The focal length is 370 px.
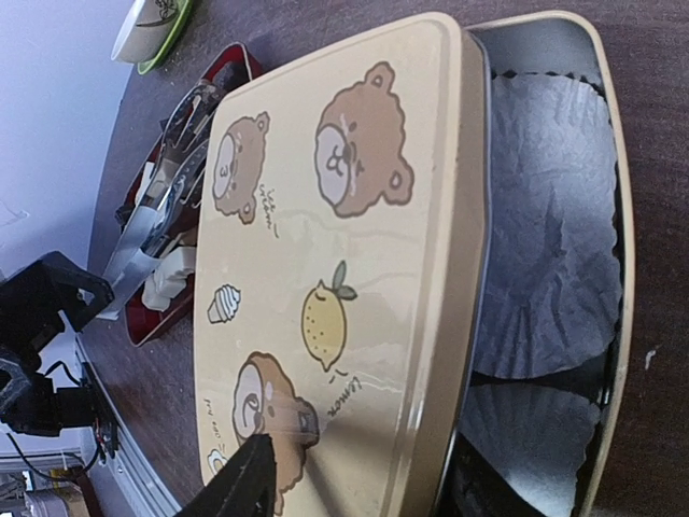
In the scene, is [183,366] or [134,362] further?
[134,362]

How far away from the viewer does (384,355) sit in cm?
7.6

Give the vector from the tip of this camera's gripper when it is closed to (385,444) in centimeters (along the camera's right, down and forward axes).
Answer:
(0.6, -1.4, -2.0)

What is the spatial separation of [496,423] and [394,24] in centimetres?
12.5

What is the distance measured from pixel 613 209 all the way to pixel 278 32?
24.1cm

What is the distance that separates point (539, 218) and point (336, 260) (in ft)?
0.229

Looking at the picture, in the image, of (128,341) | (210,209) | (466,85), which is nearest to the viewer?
(466,85)

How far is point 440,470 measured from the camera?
0.072 metres

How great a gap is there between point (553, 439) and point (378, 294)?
0.265 ft

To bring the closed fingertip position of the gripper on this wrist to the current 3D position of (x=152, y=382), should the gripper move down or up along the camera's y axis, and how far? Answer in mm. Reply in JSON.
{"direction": "down", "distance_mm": 66}

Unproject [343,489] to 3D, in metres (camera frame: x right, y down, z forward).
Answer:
(-0.001, 0.058, 0.078)

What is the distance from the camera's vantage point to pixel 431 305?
0.069m

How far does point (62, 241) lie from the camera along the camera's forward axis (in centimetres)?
52.8

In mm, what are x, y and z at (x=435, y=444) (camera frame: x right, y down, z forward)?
(19, 41, 70)

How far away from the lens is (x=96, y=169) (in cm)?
56.1

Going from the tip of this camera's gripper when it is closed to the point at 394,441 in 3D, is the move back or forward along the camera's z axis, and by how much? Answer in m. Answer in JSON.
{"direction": "back", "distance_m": 0.021}

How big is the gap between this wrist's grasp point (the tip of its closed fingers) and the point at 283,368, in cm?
3.1

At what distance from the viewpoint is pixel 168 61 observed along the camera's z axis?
1.253 ft

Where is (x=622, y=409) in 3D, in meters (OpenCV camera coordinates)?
(0.088, 0.050, 0.088)

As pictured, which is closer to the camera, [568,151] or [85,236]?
[568,151]

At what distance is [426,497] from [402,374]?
1.30 inches

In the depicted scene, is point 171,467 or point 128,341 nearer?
point 171,467

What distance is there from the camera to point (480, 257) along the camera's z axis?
7.4 centimetres

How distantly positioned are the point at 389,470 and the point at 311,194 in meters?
0.071

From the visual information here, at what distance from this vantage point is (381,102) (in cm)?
8.1

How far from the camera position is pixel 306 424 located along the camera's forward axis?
9.1cm

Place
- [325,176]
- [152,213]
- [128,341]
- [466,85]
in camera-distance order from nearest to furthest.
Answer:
[466,85] → [325,176] → [152,213] → [128,341]
